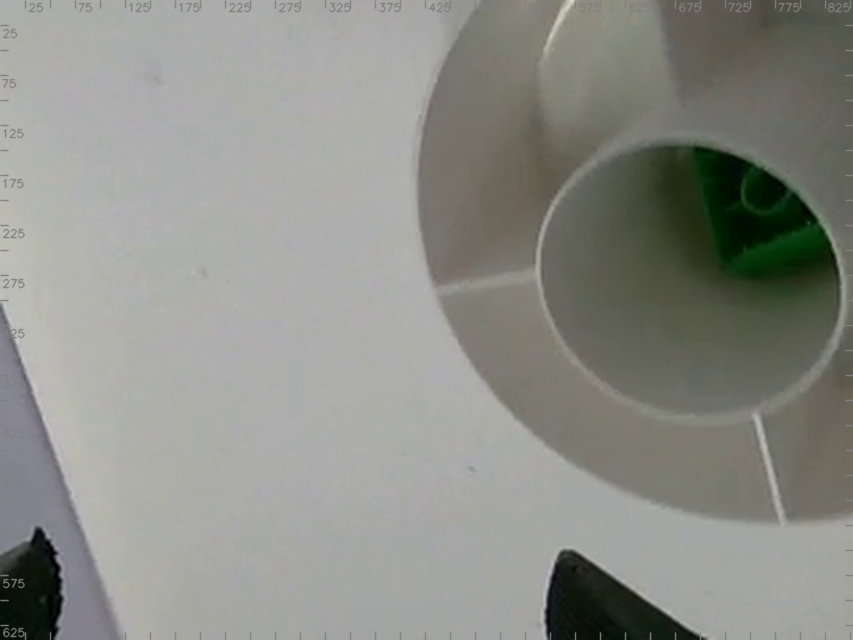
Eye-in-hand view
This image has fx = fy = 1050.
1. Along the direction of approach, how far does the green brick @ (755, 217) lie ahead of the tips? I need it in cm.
About 11.3 centimeters along the axis.
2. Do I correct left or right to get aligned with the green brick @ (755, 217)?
Going by the photo, right.
